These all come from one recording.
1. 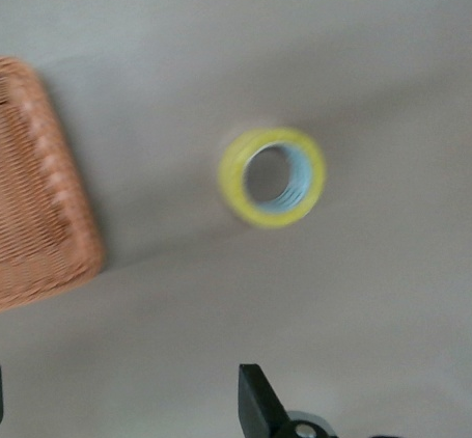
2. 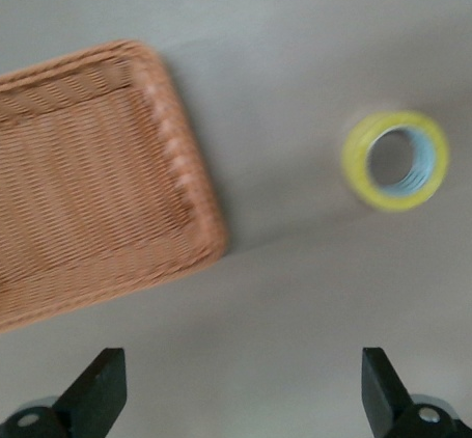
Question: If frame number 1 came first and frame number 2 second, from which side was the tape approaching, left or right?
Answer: left

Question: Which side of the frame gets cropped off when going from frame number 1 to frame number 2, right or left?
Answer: right

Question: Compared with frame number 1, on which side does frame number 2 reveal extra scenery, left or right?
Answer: left

